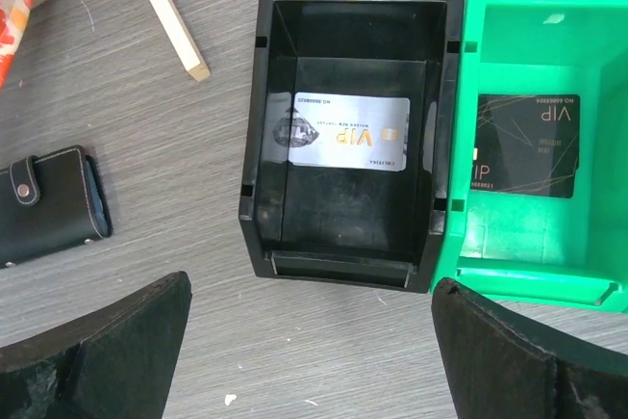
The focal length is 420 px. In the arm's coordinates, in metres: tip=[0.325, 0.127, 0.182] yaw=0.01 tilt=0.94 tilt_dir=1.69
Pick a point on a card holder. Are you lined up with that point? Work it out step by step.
Card holder: pixel (40, 206)
Where the gripper would land if lowered straight down: (342, 275)
Offset right in the picture ≈ -0.241 m
Offset up in the picture ≈ 0.054 m
Picture right, in the arm's axes = (cos(yaw), sin(yaw)) = (cos(0.01), sin(0.01)) = (1.000, 0.010)
Picture up, in the arm's axes = (-sin(yaw), cos(yaw)) = (-0.010, 1.000)
Move = offset right × picture right + offset up × picture up = -0.241 × (1.000, 0.010) + 0.054 × (-0.010, 1.000) = (-0.242, 0.052) m
New position = tip + move = (0.325, 0.127) + (-0.242, 0.052) = (0.083, 0.179) m
Distance to move = √((-0.242)² + 0.052²) = 0.248 m
Lined up (within 0.02 m)? 0.248 ≥ 0.02, so no
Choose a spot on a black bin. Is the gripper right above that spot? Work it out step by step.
Black bin: pixel (343, 223)
Where the gripper would land if lowered straight down: (342, 275)
Offset right in the picture ≈ -0.002 m
Offset up in the picture ≈ 0.037 m
Picture right, in the arm's axes = (cos(yaw), sin(yaw)) = (cos(0.01), sin(0.01)) = (1.000, 0.010)
Picture up, in the arm's axes = (-sin(yaw), cos(yaw)) = (-0.010, 1.000)
Move = offset right × picture right + offset up × picture up = -0.002 × (1.000, 0.010) + 0.037 × (-0.010, 1.000) = (-0.002, 0.037) m
New position = tip + move = (0.325, 0.127) + (-0.002, 0.037) = (0.323, 0.164) m
Distance to move = √((-0.002)² + 0.037²) = 0.037 m
Lined up (within 0.02 m)? 0.037 ≥ 0.02, so no
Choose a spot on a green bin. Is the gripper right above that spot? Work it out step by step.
Green bin: pixel (575, 250)
Where the gripper would land if lowered straight down: (342, 275)
Offset right in the picture ≈ 0.163 m
Offset up in the picture ≈ 0.015 m
Picture right, in the arm's axes = (cos(yaw), sin(yaw)) = (cos(0.01), sin(0.01)) = (1.000, 0.010)
Picture up, in the arm's axes = (-sin(yaw), cos(yaw)) = (-0.010, 1.000)
Move = offset right × picture right + offset up × picture up = 0.163 × (1.000, 0.010) + 0.015 × (-0.010, 1.000) = (0.163, 0.017) m
New position = tip + move = (0.325, 0.127) + (0.163, 0.017) = (0.488, 0.144) m
Distance to move = √(0.163² + 0.017²) = 0.164 m
Lined up (within 0.02 m)? 0.164 ≥ 0.02, so no
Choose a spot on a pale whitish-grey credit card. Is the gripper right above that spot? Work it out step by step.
Pale whitish-grey credit card: pixel (348, 129)
Where the gripper would land if lowered straight down: (342, 275)
Offset right in the picture ≈ 0.003 m
Offset up in the picture ≈ 0.108 m
Picture right, in the arm's axes = (cos(yaw), sin(yaw)) = (cos(0.01), sin(0.01)) = (1.000, 0.010)
Picture up, in the arm's axes = (-sin(yaw), cos(yaw)) = (-0.010, 1.000)
Move = offset right × picture right + offset up × picture up = 0.003 × (1.000, 0.010) + 0.108 × (-0.010, 1.000) = (0.002, 0.108) m
New position = tip + move = (0.325, 0.127) + (0.002, 0.108) = (0.327, 0.235) m
Distance to move = √(0.002² + 0.108²) = 0.108 m
Lined up (within 0.02 m)? 0.108 ≥ 0.02, so no
